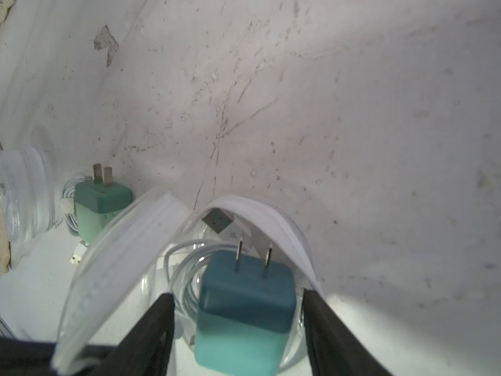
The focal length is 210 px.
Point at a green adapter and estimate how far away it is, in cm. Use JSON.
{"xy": [103, 197], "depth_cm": 15.6}
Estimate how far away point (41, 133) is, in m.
0.254
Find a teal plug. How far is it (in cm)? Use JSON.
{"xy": [247, 302], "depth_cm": 8.9}
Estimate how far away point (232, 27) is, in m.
0.115
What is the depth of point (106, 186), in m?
0.169
